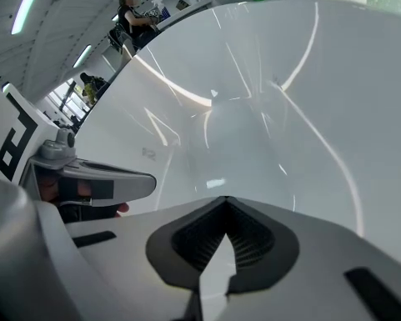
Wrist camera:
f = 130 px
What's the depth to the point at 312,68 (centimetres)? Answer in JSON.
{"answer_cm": 12}
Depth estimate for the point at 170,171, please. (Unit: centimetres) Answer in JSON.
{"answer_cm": 51}
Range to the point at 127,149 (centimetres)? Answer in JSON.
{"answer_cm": 42}
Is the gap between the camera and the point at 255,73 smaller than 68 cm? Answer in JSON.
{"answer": true}
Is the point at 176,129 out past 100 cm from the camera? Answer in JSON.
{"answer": false}
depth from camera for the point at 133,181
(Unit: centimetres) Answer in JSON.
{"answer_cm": 13}
